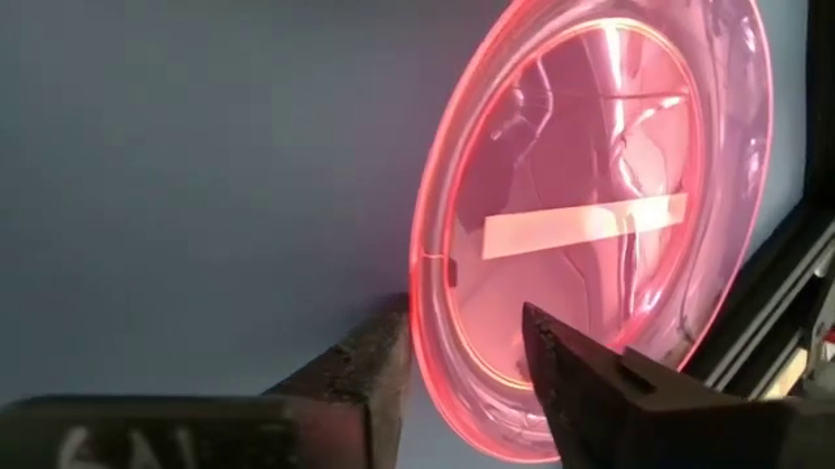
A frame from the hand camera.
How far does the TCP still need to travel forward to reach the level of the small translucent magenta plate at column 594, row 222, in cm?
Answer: 3.1 cm
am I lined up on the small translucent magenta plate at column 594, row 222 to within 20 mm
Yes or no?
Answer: no
